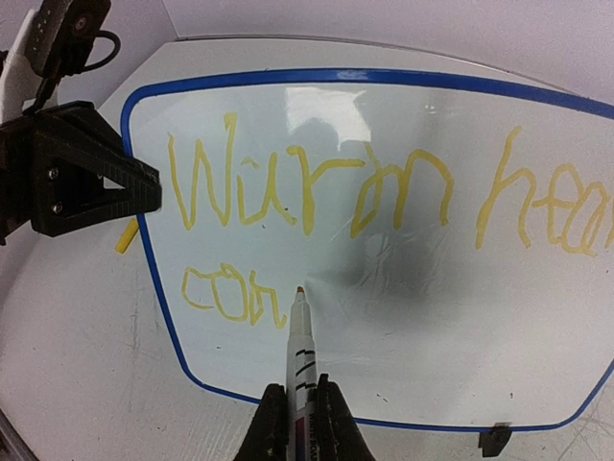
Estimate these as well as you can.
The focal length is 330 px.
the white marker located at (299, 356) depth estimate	10.5 centimetres
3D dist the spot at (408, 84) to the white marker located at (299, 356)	10.4 centimetres
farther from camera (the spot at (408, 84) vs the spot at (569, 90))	the spot at (569, 90)
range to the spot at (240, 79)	12.6 centimetres
